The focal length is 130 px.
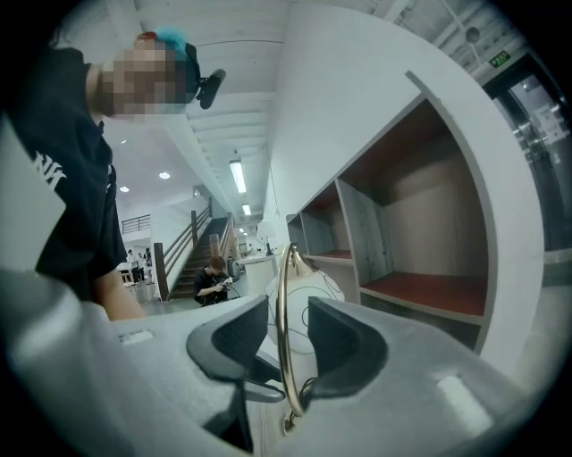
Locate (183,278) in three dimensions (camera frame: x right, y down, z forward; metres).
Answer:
(-2.609, 1.252, 2.803)

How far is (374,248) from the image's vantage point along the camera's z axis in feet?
1.005

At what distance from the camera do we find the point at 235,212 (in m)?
4.687

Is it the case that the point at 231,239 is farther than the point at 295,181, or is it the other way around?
the point at 231,239

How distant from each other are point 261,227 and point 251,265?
42.8cm

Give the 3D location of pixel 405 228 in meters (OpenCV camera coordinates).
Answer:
(0.293, -0.001, 0.274)

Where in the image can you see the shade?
(321, 290)

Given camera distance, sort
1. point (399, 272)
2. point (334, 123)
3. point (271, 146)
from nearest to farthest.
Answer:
1. point (399, 272)
2. point (334, 123)
3. point (271, 146)

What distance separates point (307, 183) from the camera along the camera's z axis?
848mm

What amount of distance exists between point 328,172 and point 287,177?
73.7cm

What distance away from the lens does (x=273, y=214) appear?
246.7 centimetres

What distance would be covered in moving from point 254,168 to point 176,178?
327.4 cm

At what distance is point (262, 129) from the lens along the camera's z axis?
1.824 meters

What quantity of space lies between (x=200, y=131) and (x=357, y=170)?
229.6 centimetres

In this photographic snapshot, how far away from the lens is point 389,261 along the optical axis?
0.309 metres

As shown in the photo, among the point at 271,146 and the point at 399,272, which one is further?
the point at 271,146

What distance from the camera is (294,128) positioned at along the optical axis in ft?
2.840

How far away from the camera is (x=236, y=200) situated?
4200mm
